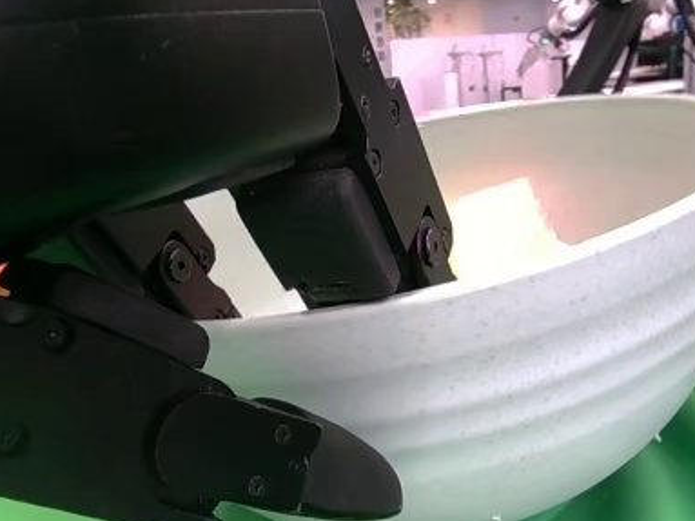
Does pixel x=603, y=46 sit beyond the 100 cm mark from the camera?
yes
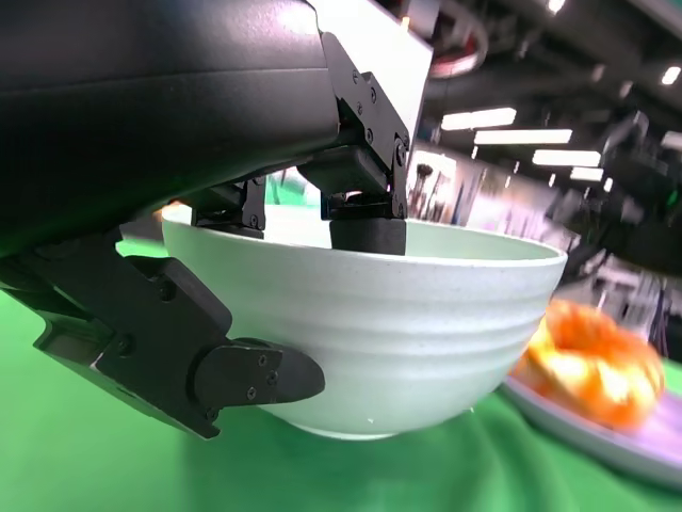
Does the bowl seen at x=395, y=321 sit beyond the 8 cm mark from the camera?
yes
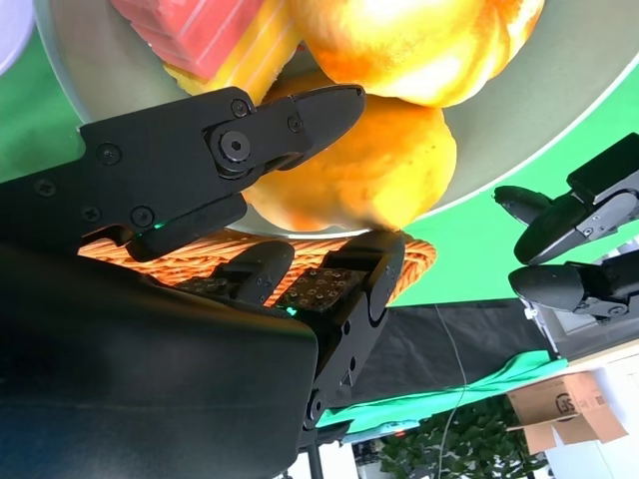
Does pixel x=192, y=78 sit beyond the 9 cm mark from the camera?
yes
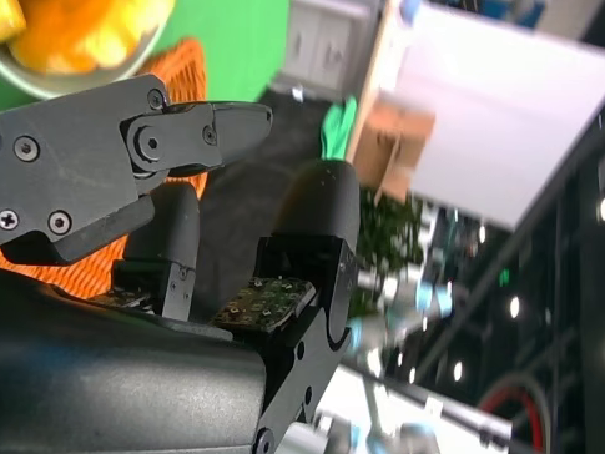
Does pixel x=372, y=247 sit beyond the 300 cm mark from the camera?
yes
